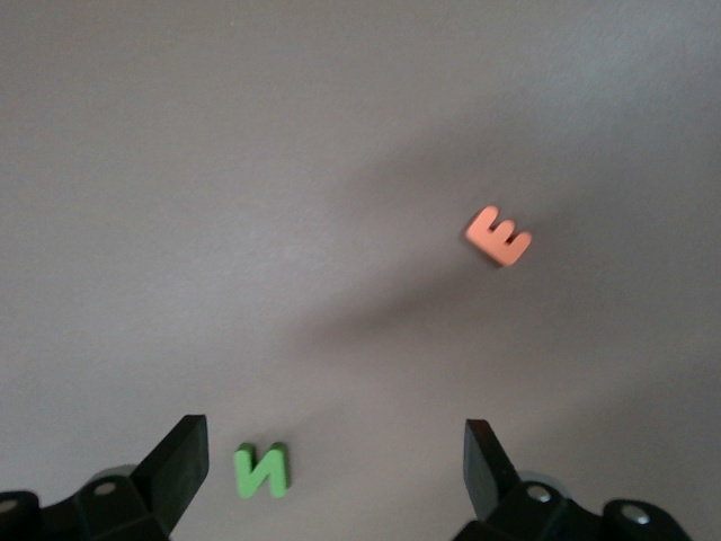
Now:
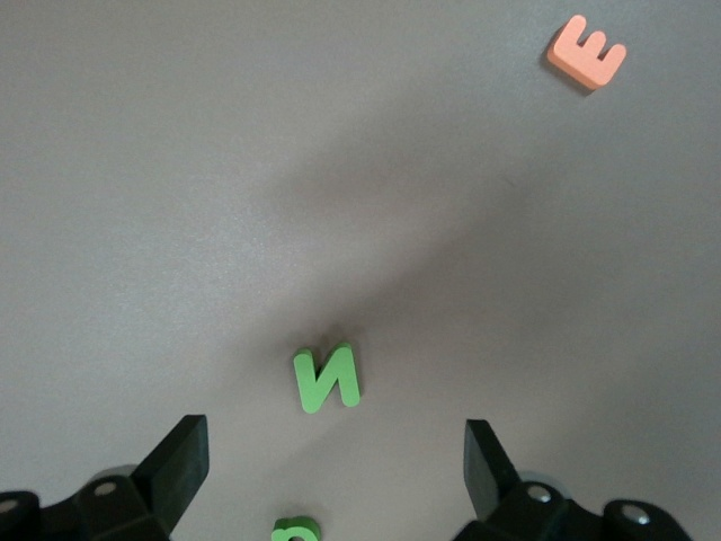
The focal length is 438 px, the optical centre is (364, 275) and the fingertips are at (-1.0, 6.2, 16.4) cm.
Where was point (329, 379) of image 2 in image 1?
[262, 473]
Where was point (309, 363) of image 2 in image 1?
[247, 458]
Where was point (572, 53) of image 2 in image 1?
[484, 236]
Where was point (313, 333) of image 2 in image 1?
[254, 432]
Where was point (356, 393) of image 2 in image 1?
[283, 487]
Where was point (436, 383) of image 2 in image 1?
[352, 486]
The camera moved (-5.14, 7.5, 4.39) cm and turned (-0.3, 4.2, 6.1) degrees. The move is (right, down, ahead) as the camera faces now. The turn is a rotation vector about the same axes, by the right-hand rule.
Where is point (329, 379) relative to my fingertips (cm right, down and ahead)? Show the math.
Match in image 1: (262, 473)
Lens distortion: small
With the camera's turn undone = (262, 473) rotated by (0.3, -4.2, -6.1) degrees = (250, 485)
Disparity in y = 485 - 379 = 106 px
Pixels from centre = 485 - 275 = 210 px
Depth = (focal length * move down - pixels from centre * move ahead) / disparity = (438 * 7.5 - 210 * 4.39) / 106 = (3285 - 921.9) / 106 = 2363.1 / 106 = 22.3 cm
Right of the camera = (x - centre x) * depth / focal length = (329 - 364) * 22.3 / 438 = -1.8 cm
Down from the camera = (y - centre y) * depth / focal length = (379 - 275) * 22.3 / 438 = 5.3 cm
Offset = (right, down, depth) - fingertips = (-1.8, 5.3, 22.3) - (-1.0, 6.2, 16.4) = (-0.8, -0.9, 5.9) cm
Between the fingers? no
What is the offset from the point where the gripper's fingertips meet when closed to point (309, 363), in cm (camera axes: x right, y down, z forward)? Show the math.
Match in image 1: (247, 458)
Lens distortion: small
With the camera's turn undone = (247, 458) rotated by (0.3, -4.2, -6.1) degrees = (233, 472)
Disparity in y = 472 - 363 = 109 px
Pixels from centre = 472 - 275 = 197 px
Depth = (focal length * move down - pixels from centre * move ahead) / disparity = (438 * 7.5 - 197 * 4.39) / 109 = (3285 - 864.83) / 109 = 2420.17 / 109 = 22.2 cm
Right of the camera = (x - centre x) * depth / focal length = (309 - 364) * 22.2 / 438 = -2.8 cm
Down from the camera = (y - centre y) * depth / focal length = (363 - 275) * 22.2 / 438 = 4.5 cm
Offset = (right, down, depth) - fingertips = (-2.8, 4.5, 22.2) - (-1.0, 6.2, 16.4) = (-1.8, -1.7, 5.8) cm
Between the fingers? no
